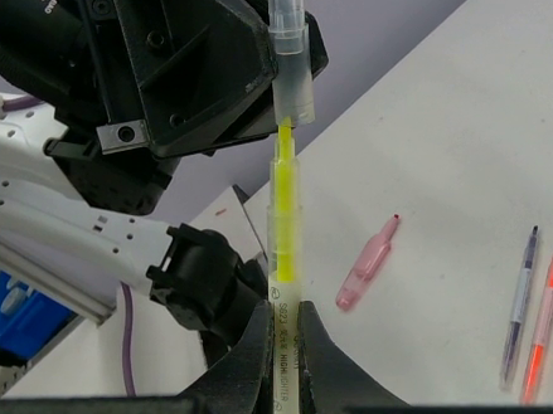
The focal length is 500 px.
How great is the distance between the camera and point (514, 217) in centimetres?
43.6

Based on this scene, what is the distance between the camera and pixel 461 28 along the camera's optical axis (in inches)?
26.59

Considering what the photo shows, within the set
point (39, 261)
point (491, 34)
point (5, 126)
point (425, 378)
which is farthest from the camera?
point (39, 261)

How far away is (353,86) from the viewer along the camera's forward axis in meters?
0.772

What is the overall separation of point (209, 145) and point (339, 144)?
1.714 feet

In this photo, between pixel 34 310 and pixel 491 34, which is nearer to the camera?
pixel 491 34

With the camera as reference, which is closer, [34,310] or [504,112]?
[504,112]

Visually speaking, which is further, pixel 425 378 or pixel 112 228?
pixel 112 228

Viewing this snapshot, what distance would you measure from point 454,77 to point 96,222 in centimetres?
45.2

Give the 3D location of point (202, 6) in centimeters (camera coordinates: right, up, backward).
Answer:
(-2.1, 5.6, -14.4)

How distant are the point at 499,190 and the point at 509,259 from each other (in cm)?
8.2

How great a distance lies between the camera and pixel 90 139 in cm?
31.0

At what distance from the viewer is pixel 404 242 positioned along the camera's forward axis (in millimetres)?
503

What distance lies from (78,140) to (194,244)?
0.187 m

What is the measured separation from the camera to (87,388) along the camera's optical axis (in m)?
0.717

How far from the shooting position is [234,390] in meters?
0.083

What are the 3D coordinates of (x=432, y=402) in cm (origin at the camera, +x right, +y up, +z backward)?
(12.4, -15.5, -37.8)

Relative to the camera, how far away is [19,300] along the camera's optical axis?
106.3cm

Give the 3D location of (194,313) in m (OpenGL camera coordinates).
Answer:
(-0.079, -0.104, -0.477)

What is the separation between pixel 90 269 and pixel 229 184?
0.261 m

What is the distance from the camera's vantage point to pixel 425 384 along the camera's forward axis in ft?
1.282

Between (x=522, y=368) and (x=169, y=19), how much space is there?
0.334 metres

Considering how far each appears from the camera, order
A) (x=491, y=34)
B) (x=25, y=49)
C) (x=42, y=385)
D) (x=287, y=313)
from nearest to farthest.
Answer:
(x=287, y=313)
(x=25, y=49)
(x=491, y=34)
(x=42, y=385)
